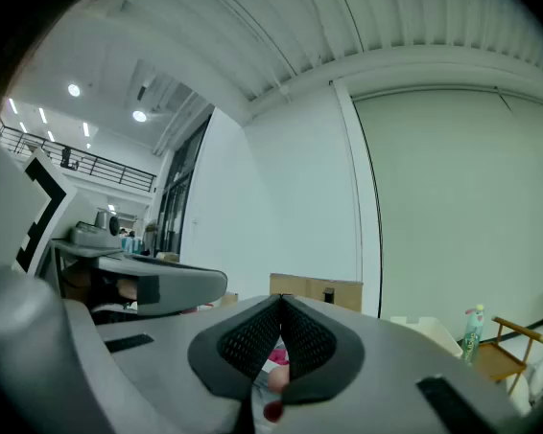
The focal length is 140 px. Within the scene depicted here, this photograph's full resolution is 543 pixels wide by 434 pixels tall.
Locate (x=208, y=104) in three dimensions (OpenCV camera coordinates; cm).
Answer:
(-176.9, -306.8, 328.4)

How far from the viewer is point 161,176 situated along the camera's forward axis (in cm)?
456.0

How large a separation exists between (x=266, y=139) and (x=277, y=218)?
2.943 ft

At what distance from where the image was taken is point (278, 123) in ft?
4.505

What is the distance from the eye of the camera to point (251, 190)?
1344 millimetres

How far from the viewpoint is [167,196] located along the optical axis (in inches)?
157.69

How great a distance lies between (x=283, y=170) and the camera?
117.6cm

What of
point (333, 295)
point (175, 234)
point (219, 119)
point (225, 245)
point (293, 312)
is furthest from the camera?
point (175, 234)

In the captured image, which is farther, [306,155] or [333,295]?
[306,155]

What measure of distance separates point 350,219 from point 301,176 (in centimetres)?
48.8

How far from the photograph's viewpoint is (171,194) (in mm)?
3945

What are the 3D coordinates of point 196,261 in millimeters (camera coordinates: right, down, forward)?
(-950, 545, 1678)

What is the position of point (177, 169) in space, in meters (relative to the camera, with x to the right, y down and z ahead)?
(-3.053, -1.544, 4.162)

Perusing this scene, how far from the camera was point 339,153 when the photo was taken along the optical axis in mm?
917

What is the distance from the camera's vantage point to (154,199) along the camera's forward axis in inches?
167.90

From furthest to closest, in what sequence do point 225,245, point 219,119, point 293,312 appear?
1. point 219,119
2. point 225,245
3. point 293,312

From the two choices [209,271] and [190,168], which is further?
[190,168]

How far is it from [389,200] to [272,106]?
1.598 metres

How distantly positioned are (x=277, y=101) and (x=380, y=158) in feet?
4.197

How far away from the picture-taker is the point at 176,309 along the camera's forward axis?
0.278 feet

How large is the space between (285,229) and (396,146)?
1.083 metres

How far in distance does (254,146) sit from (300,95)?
776mm

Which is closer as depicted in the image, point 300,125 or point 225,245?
point 300,125
